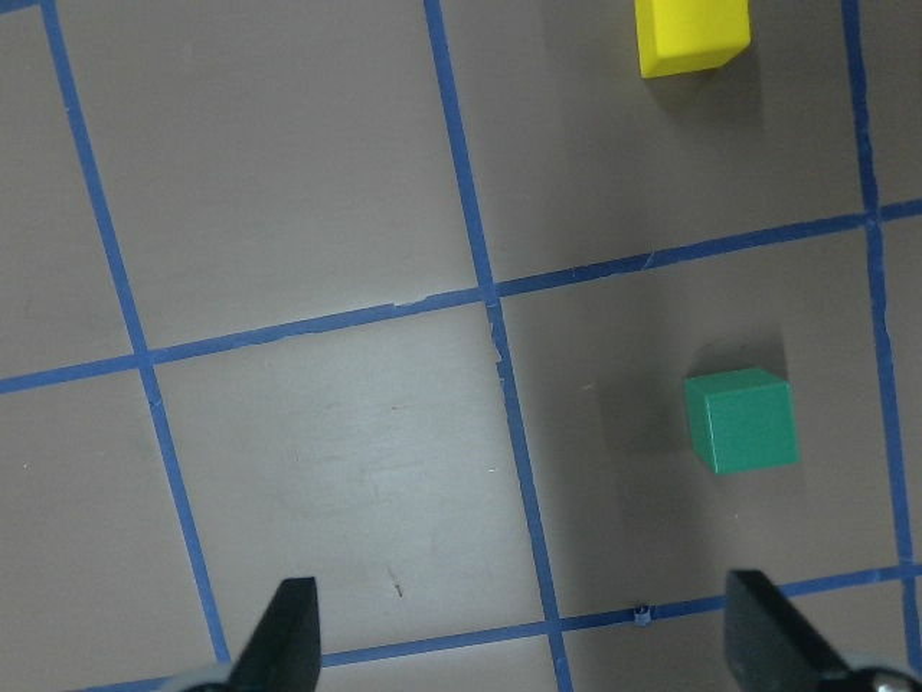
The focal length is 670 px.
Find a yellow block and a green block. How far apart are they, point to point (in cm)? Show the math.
Yellow block: at (683, 35), depth: about 35.5 cm
Green block: at (741, 410), depth: about 38.7 cm
Offset across the image: about 20.7 cm
Depth offset = 38.7 - 35.5 = 3.2 cm
Distance = sqrt(offset across the image^2 + depth offset^2) = sqrt(20.7^2 + 3.2^2) = 20.9 cm
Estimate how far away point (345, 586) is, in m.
0.471
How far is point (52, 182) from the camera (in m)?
0.437
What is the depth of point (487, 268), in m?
0.430
